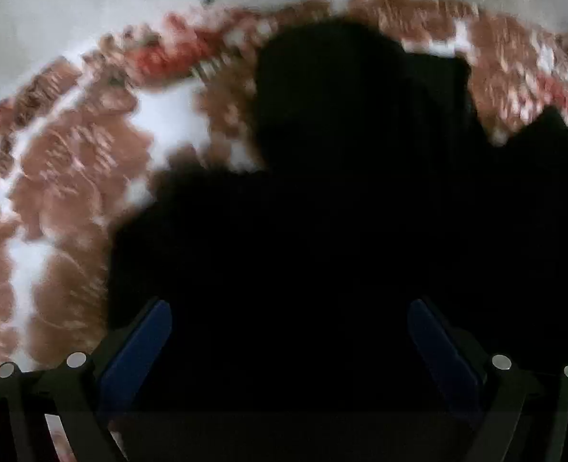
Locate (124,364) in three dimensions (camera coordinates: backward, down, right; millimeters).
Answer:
(-76, 42, -50)

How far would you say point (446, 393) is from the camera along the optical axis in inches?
2.94

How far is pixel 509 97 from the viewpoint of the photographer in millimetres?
318

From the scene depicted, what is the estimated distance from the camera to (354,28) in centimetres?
27.4

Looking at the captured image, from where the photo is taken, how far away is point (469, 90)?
27.2 centimetres

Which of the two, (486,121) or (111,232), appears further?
(486,121)

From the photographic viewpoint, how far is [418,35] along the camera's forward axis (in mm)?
343

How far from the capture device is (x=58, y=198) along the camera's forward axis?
0.243m

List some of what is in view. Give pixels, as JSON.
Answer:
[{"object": "large black garment", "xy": [332, 199]}]

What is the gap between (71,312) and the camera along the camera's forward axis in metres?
0.191

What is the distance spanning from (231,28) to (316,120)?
220 mm

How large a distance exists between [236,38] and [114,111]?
7.28 inches

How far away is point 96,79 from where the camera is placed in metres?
0.303

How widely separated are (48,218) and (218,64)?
0.860 feet

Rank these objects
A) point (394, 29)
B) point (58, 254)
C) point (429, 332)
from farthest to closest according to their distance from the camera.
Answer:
point (394, 29)
point (58, 254)
point (429, 332)

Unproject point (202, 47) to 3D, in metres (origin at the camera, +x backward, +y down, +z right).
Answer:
(-0.317, -0.237, -0.107)

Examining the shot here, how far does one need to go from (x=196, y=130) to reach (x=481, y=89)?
39.3 centimetres

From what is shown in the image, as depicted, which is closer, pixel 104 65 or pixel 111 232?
pixel 111 232
